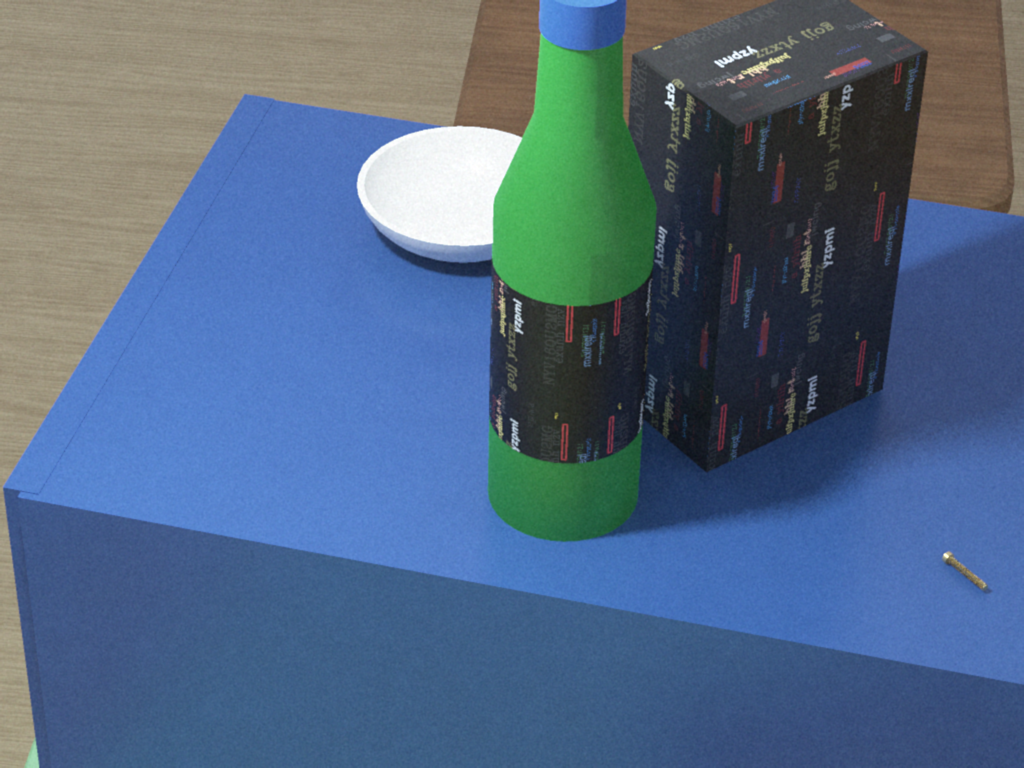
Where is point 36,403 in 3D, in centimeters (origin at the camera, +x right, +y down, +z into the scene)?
(-45.3, 1.9, 256.6)

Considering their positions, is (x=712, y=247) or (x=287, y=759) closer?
(x=712, y=247)

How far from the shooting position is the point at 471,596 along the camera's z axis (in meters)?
1.036

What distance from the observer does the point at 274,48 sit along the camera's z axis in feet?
10.088

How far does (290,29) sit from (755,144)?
216.8cm

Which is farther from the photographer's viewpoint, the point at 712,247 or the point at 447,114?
the point at 447,114

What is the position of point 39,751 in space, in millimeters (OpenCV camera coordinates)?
(-204, 158, 1161)

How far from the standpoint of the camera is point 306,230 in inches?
47.63

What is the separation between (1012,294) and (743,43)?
8.83 inches

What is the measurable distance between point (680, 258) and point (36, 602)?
299mm

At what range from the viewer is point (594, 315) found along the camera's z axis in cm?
98.2

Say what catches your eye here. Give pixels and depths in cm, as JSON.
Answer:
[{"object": "bolt", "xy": [963, 570], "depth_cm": 103.7}, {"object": "bottle", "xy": [571, 291], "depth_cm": 97.4}]

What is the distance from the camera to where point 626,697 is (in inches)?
41.28

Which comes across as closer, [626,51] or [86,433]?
[86,433]

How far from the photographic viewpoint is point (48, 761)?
1164mm

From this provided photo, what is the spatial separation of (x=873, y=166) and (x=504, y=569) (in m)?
0.211

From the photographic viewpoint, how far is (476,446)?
1094mm

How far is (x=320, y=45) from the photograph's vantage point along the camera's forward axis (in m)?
3.082
